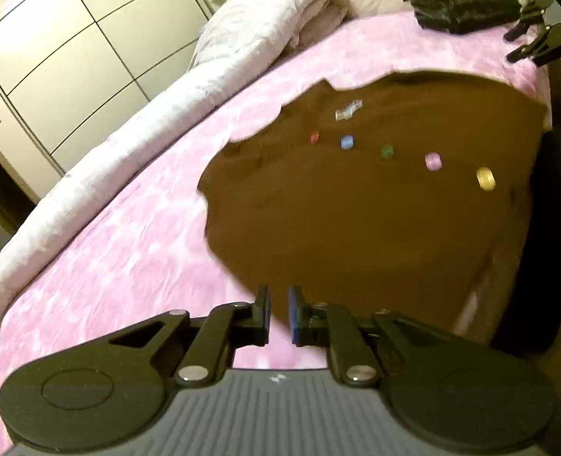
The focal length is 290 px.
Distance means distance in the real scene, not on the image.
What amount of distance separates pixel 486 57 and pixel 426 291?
1.784 ft

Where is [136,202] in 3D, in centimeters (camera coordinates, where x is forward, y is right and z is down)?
(63.8, -35.5, -6.2)

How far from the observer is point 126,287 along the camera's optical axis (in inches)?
16.10

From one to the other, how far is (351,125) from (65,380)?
17.12 inches

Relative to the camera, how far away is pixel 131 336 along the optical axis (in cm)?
7.7

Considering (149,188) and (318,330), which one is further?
(149,188)

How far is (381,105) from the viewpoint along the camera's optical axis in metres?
0.404

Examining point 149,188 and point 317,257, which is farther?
point 149,188

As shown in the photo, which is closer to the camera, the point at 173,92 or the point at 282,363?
the point at 282,363

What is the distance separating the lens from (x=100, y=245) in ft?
1.904

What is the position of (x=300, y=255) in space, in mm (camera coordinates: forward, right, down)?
(278, 20, 27)

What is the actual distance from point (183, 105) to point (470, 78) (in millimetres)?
786

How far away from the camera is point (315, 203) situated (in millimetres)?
320

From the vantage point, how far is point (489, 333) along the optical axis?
0.159 metres

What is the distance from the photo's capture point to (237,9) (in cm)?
105.6

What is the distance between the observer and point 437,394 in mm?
48

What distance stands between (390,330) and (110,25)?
7.586 feet

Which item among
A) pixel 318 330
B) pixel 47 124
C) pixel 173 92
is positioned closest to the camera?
pixel 318 330

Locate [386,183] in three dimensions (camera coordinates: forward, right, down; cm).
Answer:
(28.9, 11.4, -4.8)

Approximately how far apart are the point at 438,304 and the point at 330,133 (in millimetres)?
306

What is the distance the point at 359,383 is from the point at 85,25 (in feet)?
7.679

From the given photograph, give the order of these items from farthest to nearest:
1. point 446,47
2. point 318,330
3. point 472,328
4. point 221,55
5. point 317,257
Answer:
point 221,55 > point 446,47 > point 317,257 > point 472,328 > point 318,330

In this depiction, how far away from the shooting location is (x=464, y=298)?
0.181 meters
